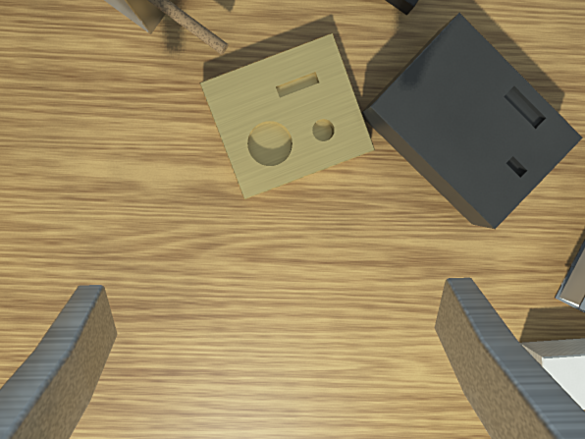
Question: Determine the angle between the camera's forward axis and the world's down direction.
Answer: 7 degrees

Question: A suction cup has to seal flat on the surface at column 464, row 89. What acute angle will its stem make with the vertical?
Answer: 0 degrees

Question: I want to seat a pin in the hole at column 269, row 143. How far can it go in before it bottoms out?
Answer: 0.4 inches

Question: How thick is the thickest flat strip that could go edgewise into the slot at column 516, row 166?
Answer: 0.2 inches

